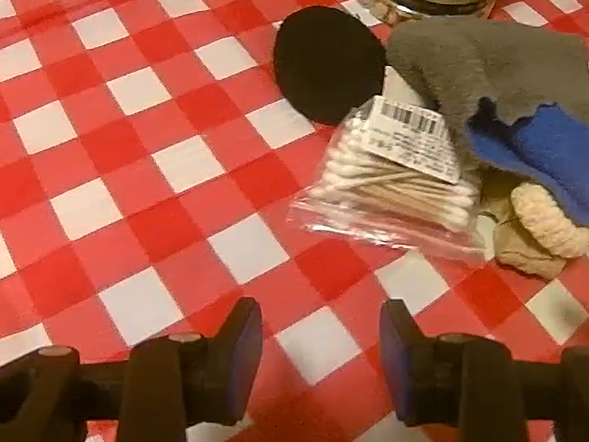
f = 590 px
Input: Robot gripper fingers open to 100 mm: is the plastic-wrapped pack narrow enough to fit between them? Return a boolean.
Output: true
Input: Answer up or down. In the frame, which way is the grey cloth located at (456,64) from the plastic-wrapped pack?
Output: up
